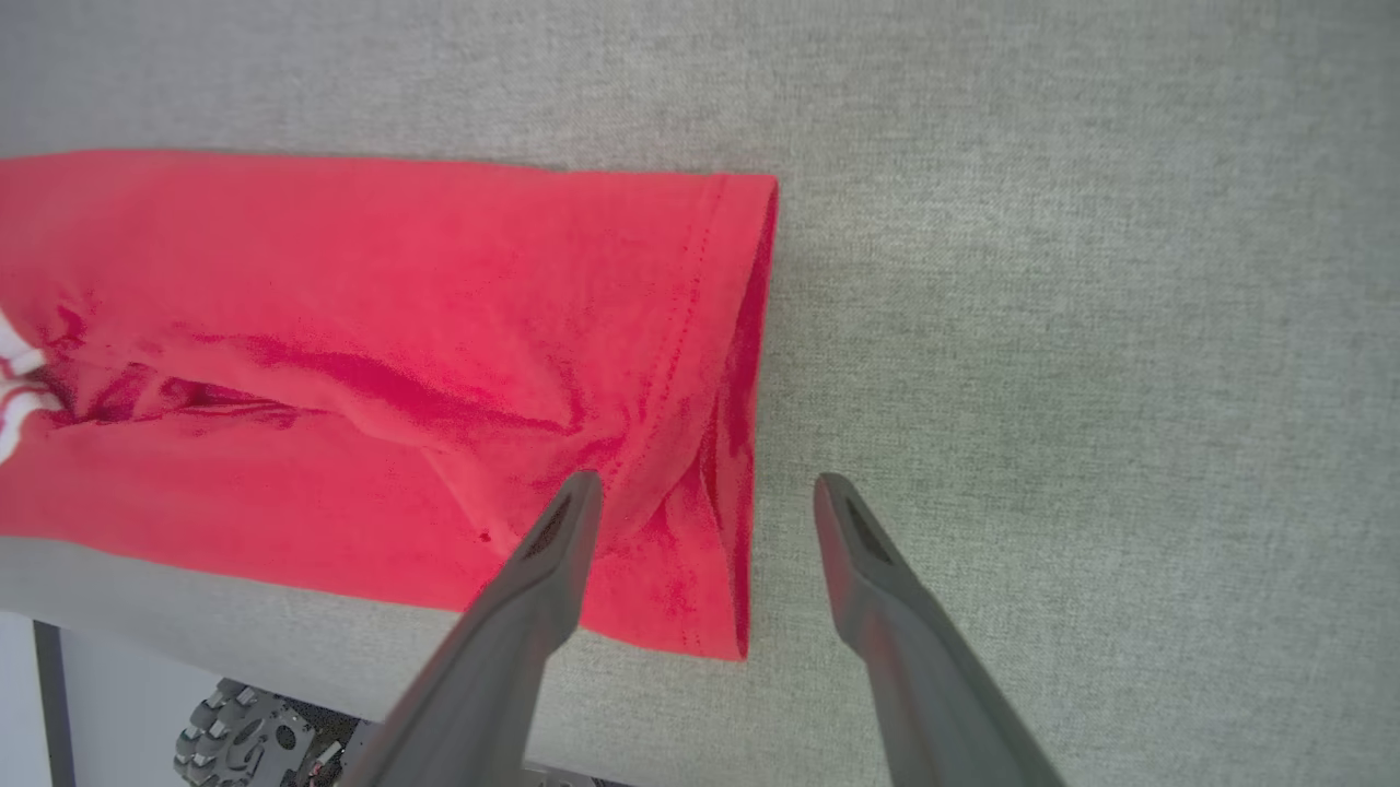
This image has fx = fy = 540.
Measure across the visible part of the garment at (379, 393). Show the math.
True size ≈ 14.6 cm
Opposite edges: (371, 597), (389, 161)
Size in the image = √((389 - 371)² + (597 - 161)²) = 436 px
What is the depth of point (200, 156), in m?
0.17
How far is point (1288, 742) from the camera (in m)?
0.13
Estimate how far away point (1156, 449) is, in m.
0.13
